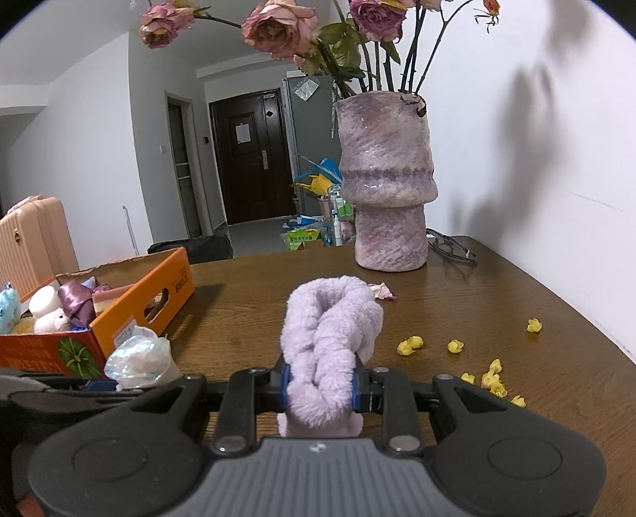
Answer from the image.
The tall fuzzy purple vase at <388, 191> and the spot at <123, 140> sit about 9.7 feet from each other.
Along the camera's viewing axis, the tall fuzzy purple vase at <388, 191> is 1.1 feet out.
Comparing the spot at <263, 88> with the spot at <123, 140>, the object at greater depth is the spot at <263, 88>.
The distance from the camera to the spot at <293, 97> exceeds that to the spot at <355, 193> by 6.9 feet.
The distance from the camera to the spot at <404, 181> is 1.1 feet.
